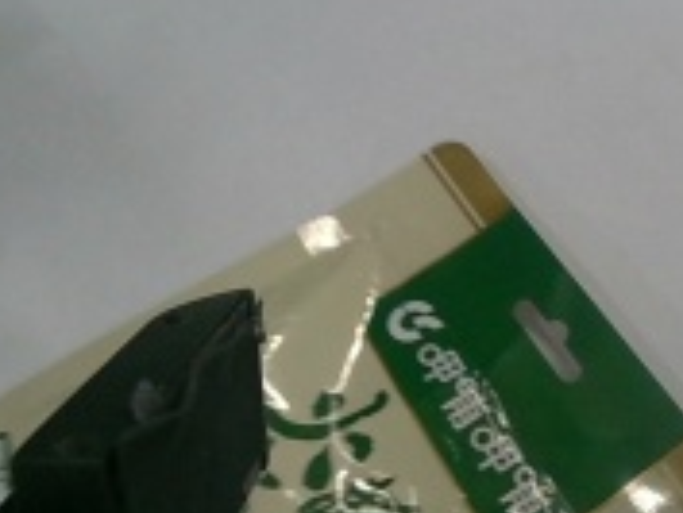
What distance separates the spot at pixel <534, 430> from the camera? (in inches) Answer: It's 7.0 inches away.
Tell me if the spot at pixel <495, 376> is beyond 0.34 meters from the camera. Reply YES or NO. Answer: NO
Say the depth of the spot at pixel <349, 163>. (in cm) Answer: The spot at pixel <349, 163> sits about 23.8 centimeters away.
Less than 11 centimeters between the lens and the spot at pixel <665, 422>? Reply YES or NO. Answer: NO
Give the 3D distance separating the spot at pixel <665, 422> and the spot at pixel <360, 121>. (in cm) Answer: About 12.5 centimeters, straight-line.
